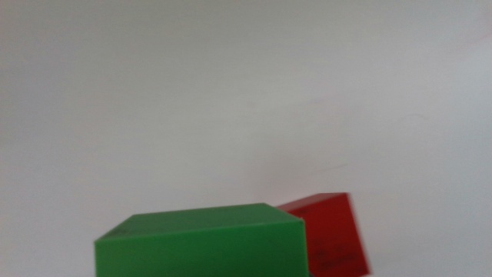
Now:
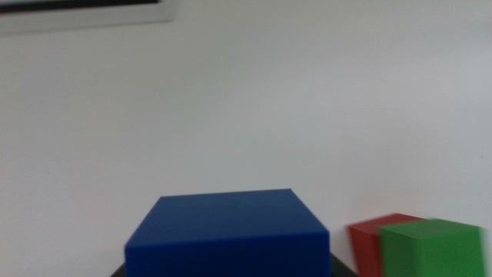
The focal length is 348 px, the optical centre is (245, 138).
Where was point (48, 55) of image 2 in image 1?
out of view
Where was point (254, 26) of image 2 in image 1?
out of view
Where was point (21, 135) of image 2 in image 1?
out of view
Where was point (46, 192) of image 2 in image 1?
out of view
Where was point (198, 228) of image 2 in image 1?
on the gripper
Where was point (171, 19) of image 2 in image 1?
out of view
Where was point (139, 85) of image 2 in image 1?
out of view
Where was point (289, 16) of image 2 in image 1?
out of view
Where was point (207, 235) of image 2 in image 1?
on the gripper
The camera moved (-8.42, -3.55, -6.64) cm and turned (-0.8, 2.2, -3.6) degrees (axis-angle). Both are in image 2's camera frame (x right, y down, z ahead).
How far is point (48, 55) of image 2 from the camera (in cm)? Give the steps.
Same point in image 1: out of view, so can't triangulate
Estimated depth: about 28.6 cm
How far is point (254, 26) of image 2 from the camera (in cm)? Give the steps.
Same point in image 1: out of view, so can't triangulate
Estimated depth: about 30.0 cm
